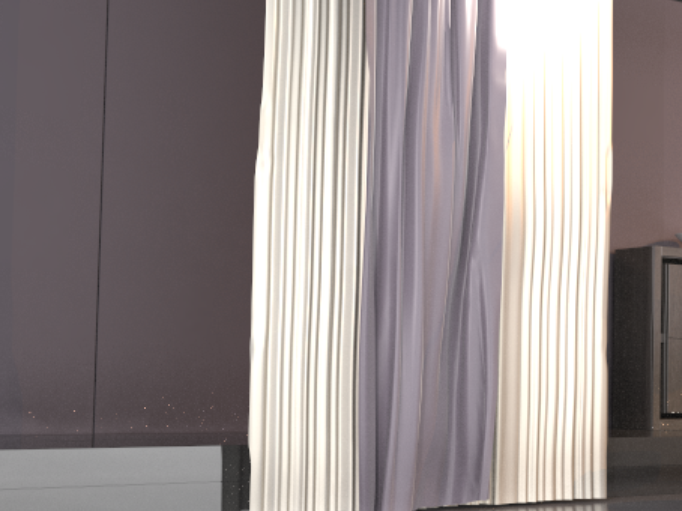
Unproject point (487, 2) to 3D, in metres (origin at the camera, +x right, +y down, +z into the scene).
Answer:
(0.67, -1.15, 6.05)

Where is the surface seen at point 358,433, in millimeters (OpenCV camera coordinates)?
(74, 752, 5638)

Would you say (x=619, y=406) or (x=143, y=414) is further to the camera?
(x=619, y=406)

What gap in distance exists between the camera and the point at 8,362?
6.24 m

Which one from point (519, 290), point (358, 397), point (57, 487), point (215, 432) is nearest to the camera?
point (57, 487)

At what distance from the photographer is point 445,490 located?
591 centimetres

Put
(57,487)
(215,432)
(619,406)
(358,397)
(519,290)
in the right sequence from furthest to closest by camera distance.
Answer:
(619,406) → (215,432) → (519,290) → (358,397) → (57,487)

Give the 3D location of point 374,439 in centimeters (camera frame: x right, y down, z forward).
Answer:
(14, 77, 557)

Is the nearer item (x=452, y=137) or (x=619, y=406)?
(x=452, y=137)

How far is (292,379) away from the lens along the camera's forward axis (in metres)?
5.63

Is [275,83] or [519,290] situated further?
[519,290]

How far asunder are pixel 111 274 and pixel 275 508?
158 cm

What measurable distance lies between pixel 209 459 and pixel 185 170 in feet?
5.56

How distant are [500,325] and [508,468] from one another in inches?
26.2

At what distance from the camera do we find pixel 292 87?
5.70 metres

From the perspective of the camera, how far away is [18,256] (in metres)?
6.29

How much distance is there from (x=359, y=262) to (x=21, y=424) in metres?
1.75

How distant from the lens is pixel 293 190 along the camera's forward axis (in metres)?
5.67

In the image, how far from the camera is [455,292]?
599cm

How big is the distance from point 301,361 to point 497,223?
1106 mm

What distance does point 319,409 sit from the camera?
5677 millimetres

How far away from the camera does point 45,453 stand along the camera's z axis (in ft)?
17.3

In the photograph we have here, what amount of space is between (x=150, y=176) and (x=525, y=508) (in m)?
2.40
